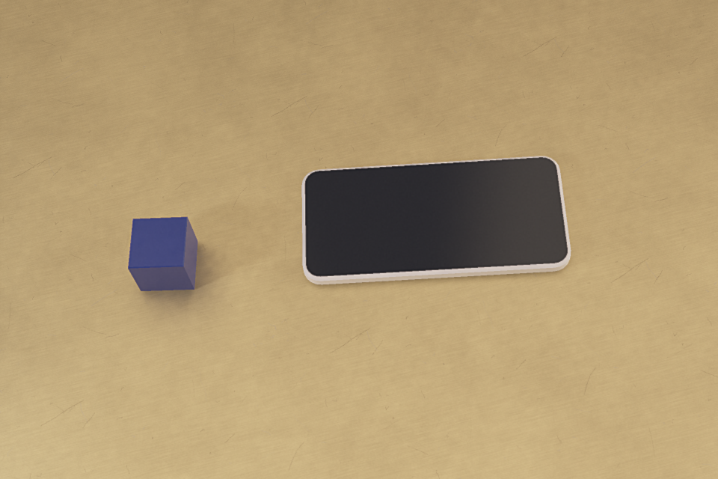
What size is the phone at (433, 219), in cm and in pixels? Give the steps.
Physical size ~ 15.5 cm
Endpoints: (302, 227), (566, 212)
Size in pixels = sqrt((566 - 302)**2 + (227 - 212)**2) = 264 px
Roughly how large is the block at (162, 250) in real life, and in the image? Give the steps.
Physical size ~ 4.2 cm
Endpoints: (161, 218), (164, 290)
Size in pixels = sqrt((164 - 161)**2 + (290 - 218)**2) = 72 px
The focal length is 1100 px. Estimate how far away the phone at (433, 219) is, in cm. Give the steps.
Distance = focal length * physical size / size in pixels = 1100 * 15.5 / 264 = 64.6 cm
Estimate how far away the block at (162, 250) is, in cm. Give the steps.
Distance = focal length * physical size / size in pixels = 1100 * 4.2 / 72 = 64.2 cm
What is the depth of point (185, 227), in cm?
63.1
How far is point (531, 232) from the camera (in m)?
0.642
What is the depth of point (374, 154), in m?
0.682
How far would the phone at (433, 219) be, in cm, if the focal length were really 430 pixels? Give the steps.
Distance = focal length * physical size / size in pixels = 430 * 15.5 / 264 = 25.2 cm
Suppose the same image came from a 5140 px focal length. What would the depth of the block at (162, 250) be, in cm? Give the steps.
Distance = focal length * physical size / size in pixels = 5140 * 4.2 / 72 = 299.8 cm
